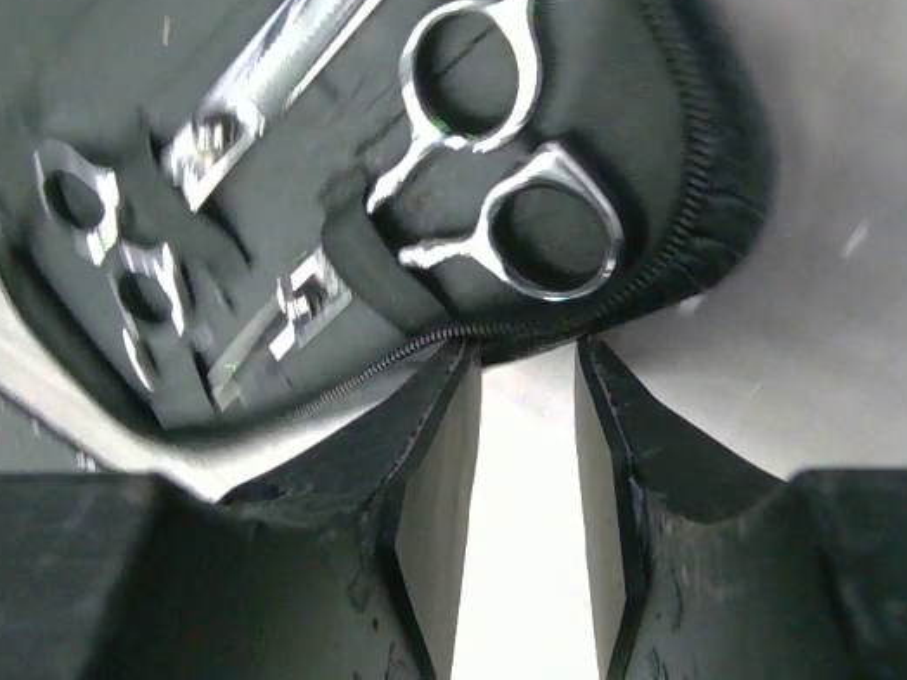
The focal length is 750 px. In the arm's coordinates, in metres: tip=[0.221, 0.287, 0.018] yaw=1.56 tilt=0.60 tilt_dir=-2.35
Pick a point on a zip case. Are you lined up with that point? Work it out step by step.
Zip case: pixel (464, 161)
Going straight down, the gripper lands at: (516, 352)
Gap right in the picture ~ -0.010 m
Gap up in the picture ~ 0.039 m
Picture right, in the arm's axes = (cos(yaw), sin(yaw)) = (cos(1.56), sin(1.56)) = (0.011, 1.000)
Picture up, in the arm's axes = (-sin(yaw), cos(yaw)) = (-1.000, 0.011)
Move = gap right * picture right + gap up * picture up = -0.010 * (0.011, 1.000) + 0.039 * (-1.000, 0.011) = (-0.039, -0.010) m
Goal = tip + move = (0.221, 0.287) + (-0.039, -0.010) = (0.182, 0.277) m
Distance to move = sqrt((-0.039)**2 + (-0.010)**2) = 0.040 m
Lined up (within 0.02 m)? 0.040 >= 0.02, so no
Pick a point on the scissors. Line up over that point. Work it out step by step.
Scissors: pixel (556, 170)
Going straight down, the gripper lands at: (516, 352)
Gap right in the picture ~ 0.009 m
Gap up in the picture ~ 0.040 m
Picture right, in the arm's axes = (cos(yaw), sin(yaw)) = (cos(1.56), sin(1.56)) = (0.011, 1.000)
Picture up, in the arm's axes = (-sin(yaw), cos(yaw)) = (-1.000, 0.011)
Move = gap right * picture right + gap up * picture up = 0.009 * (0.011, 1.000) + 0.040 * (-1.000, 0.011) = (-0.040, 0.009) m
Goal = tip + move = (0.221, 0.287) + (-0.040, 0.009) = (0.181, 0.296) m
Distance to move = sqrt((-0.040)**2 + 0.009**2) = 0.041 m
Lined up before the move (within 0.02 m)? 0.041 >= 0.02, so no
